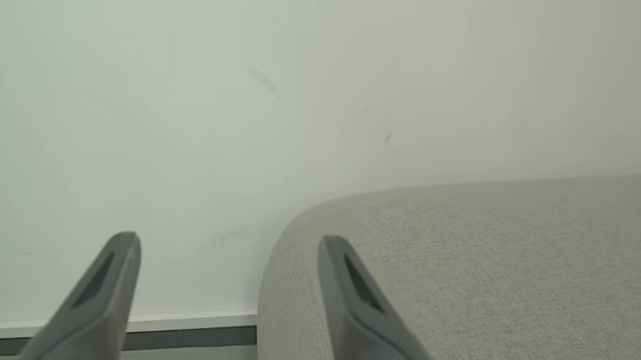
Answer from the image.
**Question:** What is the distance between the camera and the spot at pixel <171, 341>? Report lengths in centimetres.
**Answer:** About 70.3 cm.

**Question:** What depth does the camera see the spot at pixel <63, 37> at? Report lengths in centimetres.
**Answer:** It's 49.7 cm away.

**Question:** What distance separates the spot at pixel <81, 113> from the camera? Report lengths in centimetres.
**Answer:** The spot at pixel <81, 113> sits about 53.5 cm away.

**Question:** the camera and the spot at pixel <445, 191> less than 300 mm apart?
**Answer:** No.

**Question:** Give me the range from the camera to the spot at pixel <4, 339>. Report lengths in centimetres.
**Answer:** I'd say 64.2 cm.

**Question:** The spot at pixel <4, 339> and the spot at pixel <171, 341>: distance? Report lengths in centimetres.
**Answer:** Estimated: 27.9 cm.

